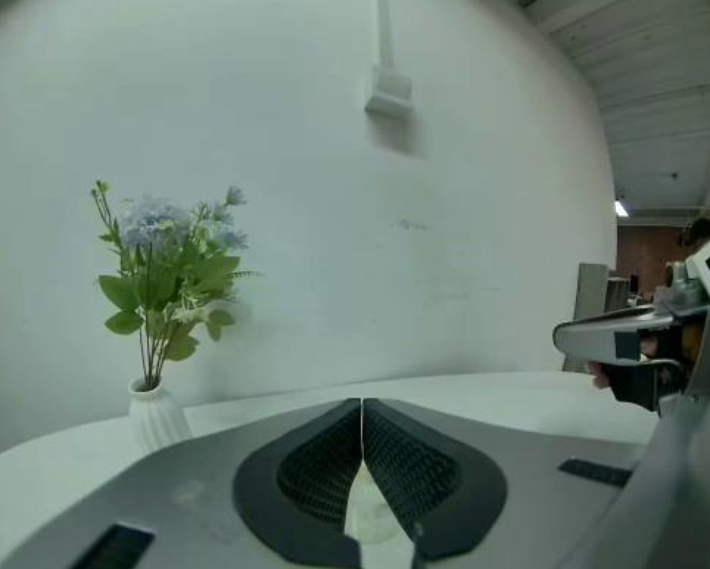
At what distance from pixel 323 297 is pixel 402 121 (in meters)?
0.381

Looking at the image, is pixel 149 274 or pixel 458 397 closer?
pixel 149 274

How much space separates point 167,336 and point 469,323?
561 mm

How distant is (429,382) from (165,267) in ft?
1.485

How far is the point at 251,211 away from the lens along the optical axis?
32.1cm

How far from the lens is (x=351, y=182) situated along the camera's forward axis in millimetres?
369

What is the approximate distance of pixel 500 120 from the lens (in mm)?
481

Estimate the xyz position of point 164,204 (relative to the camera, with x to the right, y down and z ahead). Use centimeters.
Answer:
(-15.7, -6.8, 14.6)

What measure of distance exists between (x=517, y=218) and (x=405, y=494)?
68.5cm

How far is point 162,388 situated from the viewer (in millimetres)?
167

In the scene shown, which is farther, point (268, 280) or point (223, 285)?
point (268, 280)

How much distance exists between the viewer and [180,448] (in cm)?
5.1

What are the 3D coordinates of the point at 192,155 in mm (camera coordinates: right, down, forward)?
(-255, -205, 278)

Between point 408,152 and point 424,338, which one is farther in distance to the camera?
point 424,338

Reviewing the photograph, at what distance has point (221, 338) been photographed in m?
0.323

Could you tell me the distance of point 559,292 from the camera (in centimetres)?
65.2

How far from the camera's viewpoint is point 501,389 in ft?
1.181

